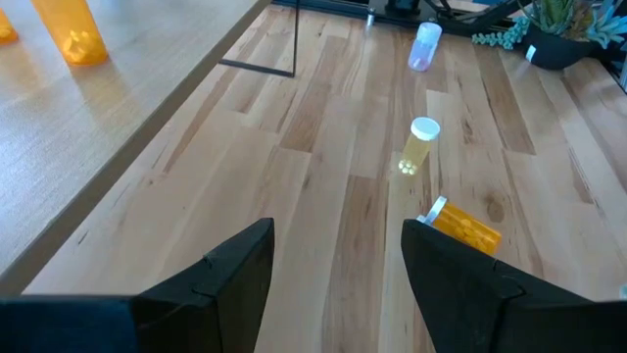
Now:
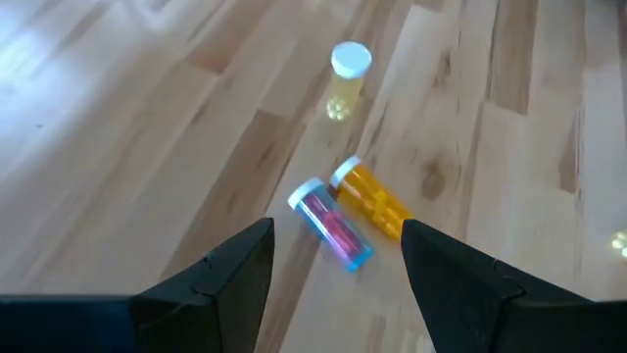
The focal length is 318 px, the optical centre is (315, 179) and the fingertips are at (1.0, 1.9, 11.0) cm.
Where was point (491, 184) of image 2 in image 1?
[534, 206]
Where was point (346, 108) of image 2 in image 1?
[413, 165]
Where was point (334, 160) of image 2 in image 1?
[419, 203]
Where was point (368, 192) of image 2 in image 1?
[456, 220]
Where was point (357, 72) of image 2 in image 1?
[433, 135]
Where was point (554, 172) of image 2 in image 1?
[572, 190]
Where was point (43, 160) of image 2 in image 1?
[196, 232]
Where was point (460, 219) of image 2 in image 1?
[525, 233]
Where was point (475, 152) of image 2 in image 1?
[513, 184]
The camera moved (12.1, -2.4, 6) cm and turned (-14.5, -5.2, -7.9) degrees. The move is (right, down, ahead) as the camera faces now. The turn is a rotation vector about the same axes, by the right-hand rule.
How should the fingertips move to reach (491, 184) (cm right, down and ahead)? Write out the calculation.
In image 1: (534, 206)
Lens distortion: small
Without the rotation = (534, 206) rotated by (14.5, 5.2, 7.9) degrees = (578, 159)
Shift in x = 578 - 491 = 87 px
Pixels from centre = 578 - 315 = 263 px
Depth = (focal length * move right - pixels from centre * move ahead) / shift = (318 * 12.1 - 263 * 6) / 87 = (3847.8 - 1578) / 87 = 2269.8 / 87 = 26.1 cm
Right of the camera = (x - centre x) * depth / focal length = (491 - 315) * 26.1 / 318 = 14.4 cm
Down from the camera = (y - centre y) * depth / focal length = (184 - 179) * 26.1 / 318 = 0.4 cm
Offset = (right, down, depth) - fingertips = (14.4, 0.4, 26.1) - (1.0, 1.9, 11.0) = (13.4, -1.5, 15.1) cm
Would closing now pinch that exact spot? no
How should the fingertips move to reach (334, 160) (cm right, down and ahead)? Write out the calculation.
In image 1: (419, 203)
Lens distortion: small
Without the rotation = (419, 203) rotated by (14.5, 5.2, 7.9) degrees = (454, 138)
Shift in x = 454 - 334 = 120 px
Pixels from centre = 454 - 315 = 139 px
Depth = (focal length * move right - pixels from centre * move ahead) / shift = (318 * 12.1 - 139 * 6) / 120 = (3847.8 - 834) / 120 = 3013.8 / 120 = 25.1 cm
Right of the camera = (x - centre x) * depth / focal length = (334 - 315) * 25.1 / 318 = 1.5 cm
Down from the camera = (y - centre y) * depth / focal length = (160 - 179) * 25.1 / 318 = -1.5 cm
Offset = (right, down, depth) - fingertips = (1.5, -1.5, 25.1) - (1.0, 1.9, 11.0) = (0.5, -3.4, 14.1) cm
Would closing now pinch that exact spot? no
